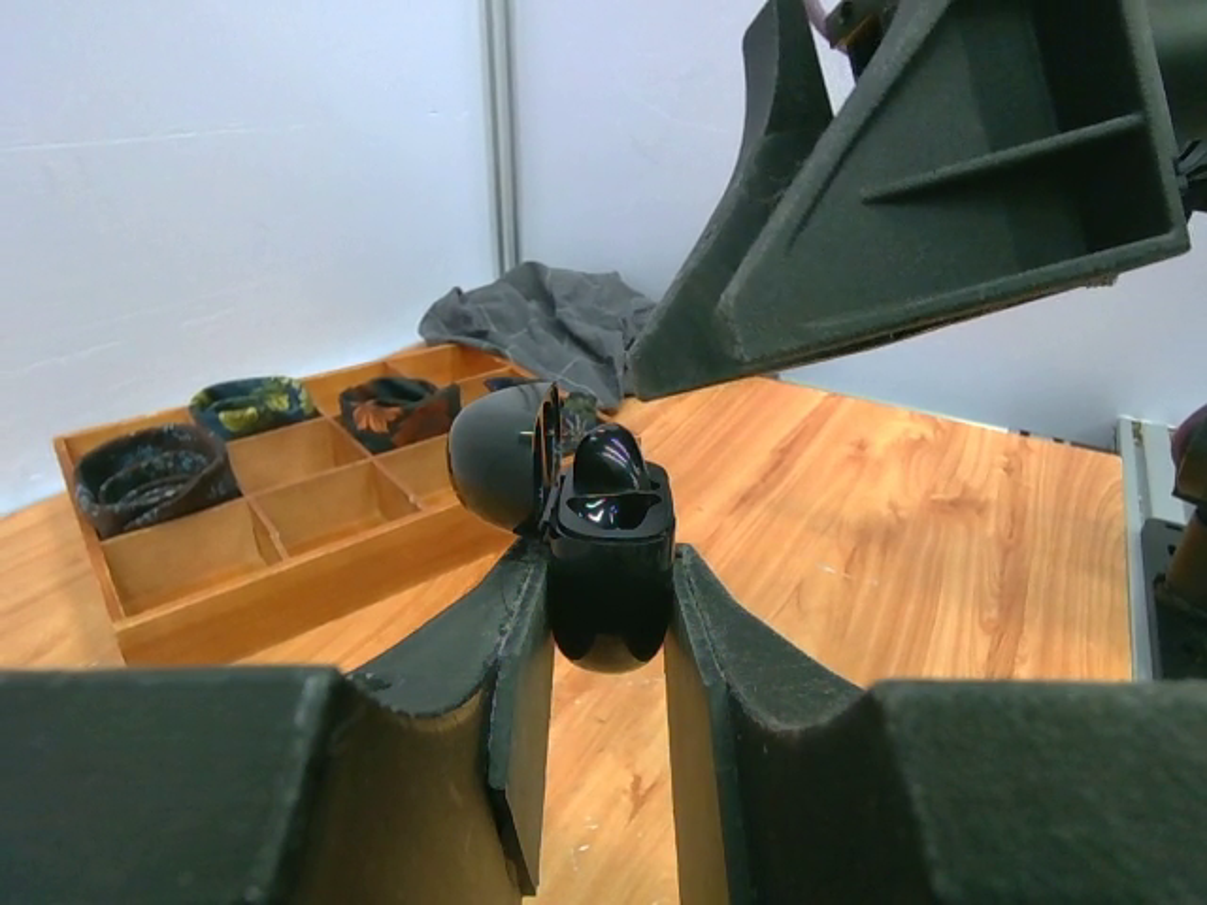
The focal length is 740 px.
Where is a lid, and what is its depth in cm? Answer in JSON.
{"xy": [493, 453], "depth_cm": 11.2}
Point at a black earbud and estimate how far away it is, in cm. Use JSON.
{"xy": [606, 460], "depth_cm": 13.3}
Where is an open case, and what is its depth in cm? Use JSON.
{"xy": [606, 566], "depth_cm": 11.0}
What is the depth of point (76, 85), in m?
0.526
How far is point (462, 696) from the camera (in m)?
0.068
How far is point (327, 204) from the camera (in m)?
0.733
